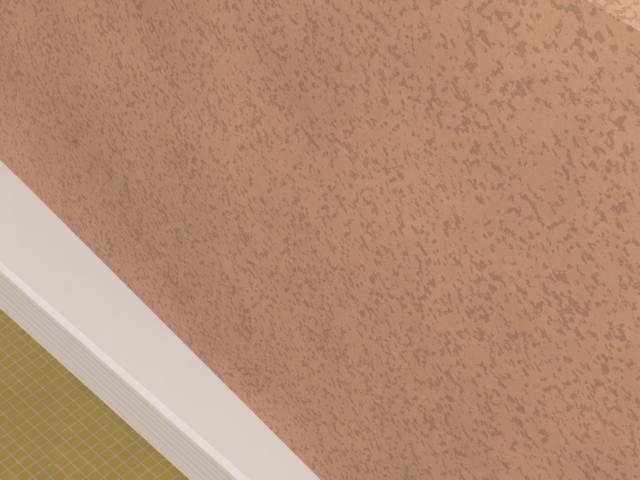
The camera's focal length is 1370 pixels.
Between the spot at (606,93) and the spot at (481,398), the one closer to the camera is the spot at (606,93).
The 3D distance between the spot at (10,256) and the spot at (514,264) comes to 26.6 centimeters.
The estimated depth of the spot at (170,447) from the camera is 46.6 centimeters.
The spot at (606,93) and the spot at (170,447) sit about 26.3 centimeters from each other.
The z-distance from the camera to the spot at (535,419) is 31.4 centimeters.
